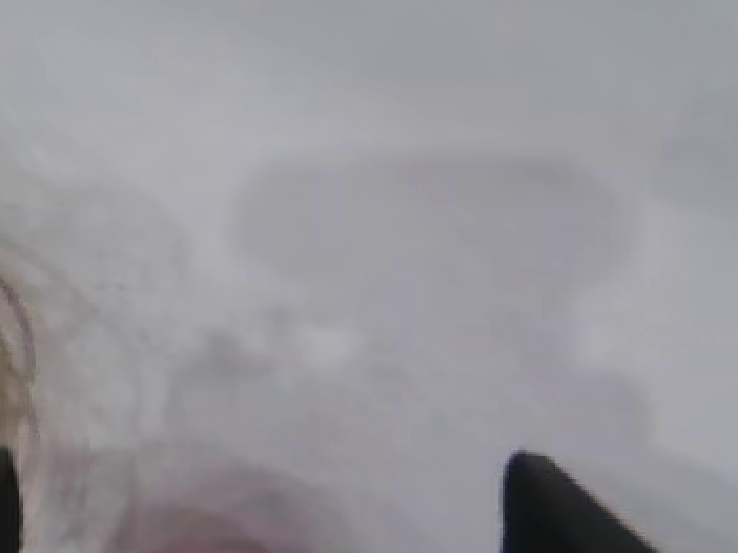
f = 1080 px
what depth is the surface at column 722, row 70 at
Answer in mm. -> 234 millimetres.
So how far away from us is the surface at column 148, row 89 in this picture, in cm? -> 24.1 centimetres.
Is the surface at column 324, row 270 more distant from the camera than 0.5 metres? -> No.
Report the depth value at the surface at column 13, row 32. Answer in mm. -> 243 millimetres.
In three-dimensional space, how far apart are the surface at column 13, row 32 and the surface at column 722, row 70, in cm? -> 15.6 centimetres.
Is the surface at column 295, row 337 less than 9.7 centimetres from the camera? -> No.
